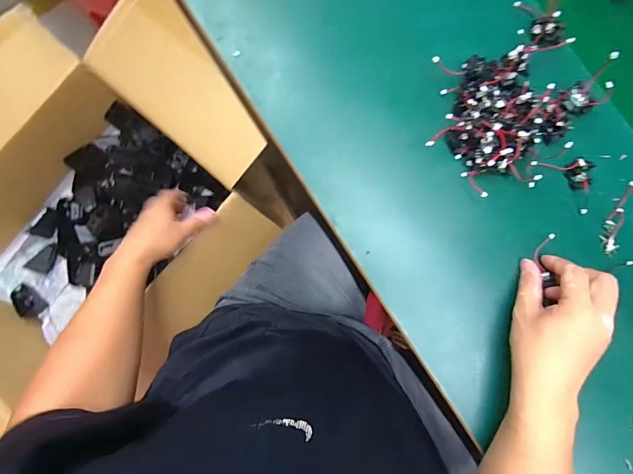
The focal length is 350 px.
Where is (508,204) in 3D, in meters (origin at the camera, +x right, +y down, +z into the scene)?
(0.221, -0.037, 0.389)

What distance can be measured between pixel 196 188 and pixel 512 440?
67.9cm

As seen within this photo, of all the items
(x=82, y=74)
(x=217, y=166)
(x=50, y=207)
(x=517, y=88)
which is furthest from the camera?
(x=50, y=207)

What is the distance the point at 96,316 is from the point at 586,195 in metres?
0.574

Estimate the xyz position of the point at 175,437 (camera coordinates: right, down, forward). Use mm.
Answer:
(-98, 141, 252)

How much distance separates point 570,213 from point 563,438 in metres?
0.234

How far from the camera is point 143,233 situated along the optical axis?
0.516 m

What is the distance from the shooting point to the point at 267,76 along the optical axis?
45.2cm

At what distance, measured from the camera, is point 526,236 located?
1.271ft

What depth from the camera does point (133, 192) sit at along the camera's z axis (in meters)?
0.740

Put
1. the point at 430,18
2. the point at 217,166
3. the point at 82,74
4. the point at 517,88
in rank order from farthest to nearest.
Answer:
the point at 82,74 → the point at 217,166 → the point at 430,18 → the point at 517,88

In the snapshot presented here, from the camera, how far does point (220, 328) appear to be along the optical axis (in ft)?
1.658

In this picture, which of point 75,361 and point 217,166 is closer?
point 75,361

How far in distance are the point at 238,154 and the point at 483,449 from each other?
0.526m

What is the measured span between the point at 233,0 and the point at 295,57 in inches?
3.97

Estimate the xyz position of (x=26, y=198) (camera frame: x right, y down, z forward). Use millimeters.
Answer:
(-566, -73, 743)

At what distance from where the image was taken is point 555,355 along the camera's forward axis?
1.029 feet

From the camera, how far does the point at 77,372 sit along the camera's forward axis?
38.3cm

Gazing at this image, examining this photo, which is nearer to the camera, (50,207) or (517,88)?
(517,88)

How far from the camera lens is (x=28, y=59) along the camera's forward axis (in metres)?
0.666

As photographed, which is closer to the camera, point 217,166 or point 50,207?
point 217,166

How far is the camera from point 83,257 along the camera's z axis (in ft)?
2.518

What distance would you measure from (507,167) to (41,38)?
0.790 metres
